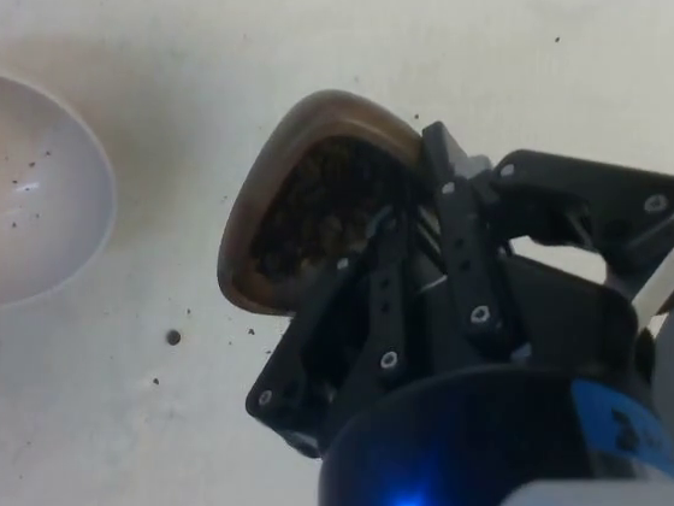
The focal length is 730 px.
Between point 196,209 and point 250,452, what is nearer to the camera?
point 196,209

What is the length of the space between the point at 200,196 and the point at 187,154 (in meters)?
0.027

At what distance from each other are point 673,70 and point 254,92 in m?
0.271

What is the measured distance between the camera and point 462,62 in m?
0.420

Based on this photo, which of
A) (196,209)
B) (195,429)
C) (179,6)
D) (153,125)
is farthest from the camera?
(195,429)

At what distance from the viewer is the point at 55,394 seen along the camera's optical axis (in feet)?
1.499

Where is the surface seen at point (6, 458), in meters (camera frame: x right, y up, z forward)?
(-0.213, -0.132, 0.473)

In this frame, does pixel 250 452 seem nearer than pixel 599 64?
No

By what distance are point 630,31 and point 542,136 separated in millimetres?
77

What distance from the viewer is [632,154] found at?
1.645 ft

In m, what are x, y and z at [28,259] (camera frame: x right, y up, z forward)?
(-0.154, -0.003, 0.367)

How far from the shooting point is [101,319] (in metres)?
0.437

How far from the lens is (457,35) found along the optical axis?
409 mm

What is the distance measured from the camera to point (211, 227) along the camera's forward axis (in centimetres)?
42.6

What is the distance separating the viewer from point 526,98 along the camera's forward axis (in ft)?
1.469

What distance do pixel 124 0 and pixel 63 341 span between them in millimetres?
204

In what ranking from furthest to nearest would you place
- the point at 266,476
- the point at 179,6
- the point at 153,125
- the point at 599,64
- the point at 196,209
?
the point at 266,476 > the point at 599,64 > the point at 196,209 > the point at 153,125 > the point at 179,6

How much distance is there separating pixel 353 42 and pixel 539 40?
11.4 cm

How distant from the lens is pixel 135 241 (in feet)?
1.362

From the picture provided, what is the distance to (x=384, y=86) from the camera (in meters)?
0.412

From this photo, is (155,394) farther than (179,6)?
Yes

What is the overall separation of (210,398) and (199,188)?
165 mm

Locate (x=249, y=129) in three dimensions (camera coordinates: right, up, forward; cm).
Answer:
(-4.7, 6.7, 39.9)
